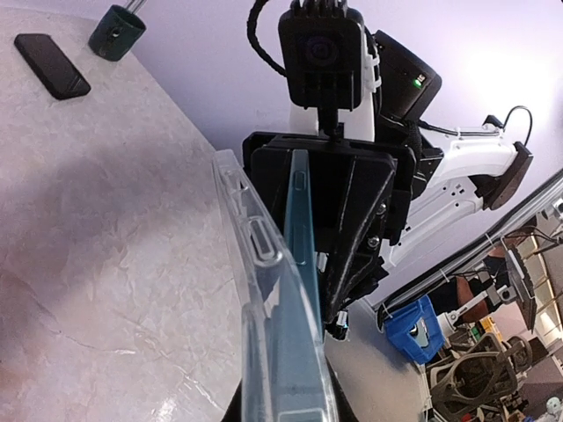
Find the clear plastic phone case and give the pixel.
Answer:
[251, 255]

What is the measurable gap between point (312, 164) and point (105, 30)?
0.53 metres

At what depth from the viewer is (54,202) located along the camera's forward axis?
0.25 m

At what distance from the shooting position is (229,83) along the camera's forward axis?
25.65 inches

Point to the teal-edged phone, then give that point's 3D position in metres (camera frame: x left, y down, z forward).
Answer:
(53, 66), at (0.328, -0.208, 0.326)

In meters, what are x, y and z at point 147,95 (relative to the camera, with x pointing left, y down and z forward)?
(0.258, -0.222, 0.529)

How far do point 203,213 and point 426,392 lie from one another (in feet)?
2.54

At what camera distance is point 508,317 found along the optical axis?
3065 mm

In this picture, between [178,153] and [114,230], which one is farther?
[178,153]

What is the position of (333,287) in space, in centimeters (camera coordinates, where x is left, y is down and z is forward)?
(-2.0, 3.0, 11.9)

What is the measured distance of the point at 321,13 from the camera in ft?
0.34

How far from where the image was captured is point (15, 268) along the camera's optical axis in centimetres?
18.2

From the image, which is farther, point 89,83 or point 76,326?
point 89,83

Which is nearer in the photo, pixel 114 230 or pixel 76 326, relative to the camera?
pixel 76 326

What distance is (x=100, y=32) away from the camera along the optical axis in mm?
431

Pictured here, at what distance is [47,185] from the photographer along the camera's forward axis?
0.827 feet

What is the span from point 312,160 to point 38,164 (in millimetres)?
288

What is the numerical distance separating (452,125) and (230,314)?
584mm

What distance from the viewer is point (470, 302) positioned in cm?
110.3
